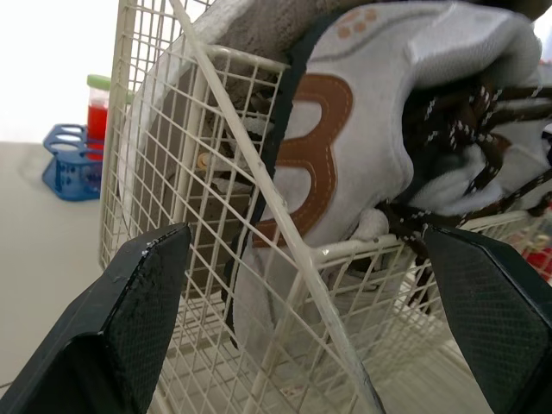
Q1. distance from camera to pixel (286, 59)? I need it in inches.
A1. Approximately 6.0 inches

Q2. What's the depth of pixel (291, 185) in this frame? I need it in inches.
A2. Approximately 4.8 inches

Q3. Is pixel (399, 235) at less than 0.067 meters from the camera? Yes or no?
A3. No

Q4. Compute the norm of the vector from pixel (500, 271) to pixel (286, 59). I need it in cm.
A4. Approximately 12.3 centimeters

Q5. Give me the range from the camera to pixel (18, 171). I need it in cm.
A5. Approximately 38.3 centimeters

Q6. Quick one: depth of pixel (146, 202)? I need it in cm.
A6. Approximately 17.1 centimeters

